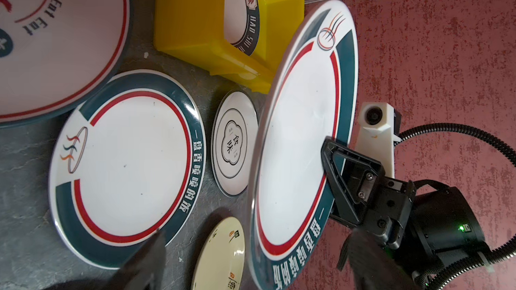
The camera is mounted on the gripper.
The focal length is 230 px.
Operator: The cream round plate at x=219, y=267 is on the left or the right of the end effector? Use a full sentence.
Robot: To center on the cream round plate at x=219, y=267, the arm must translate left.
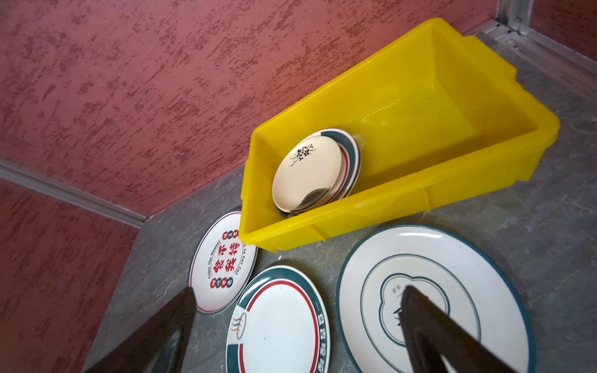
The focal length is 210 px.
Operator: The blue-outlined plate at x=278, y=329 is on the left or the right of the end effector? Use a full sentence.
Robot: To center on the blue-outlined plate at x=278, y=329, the arm must translate left.
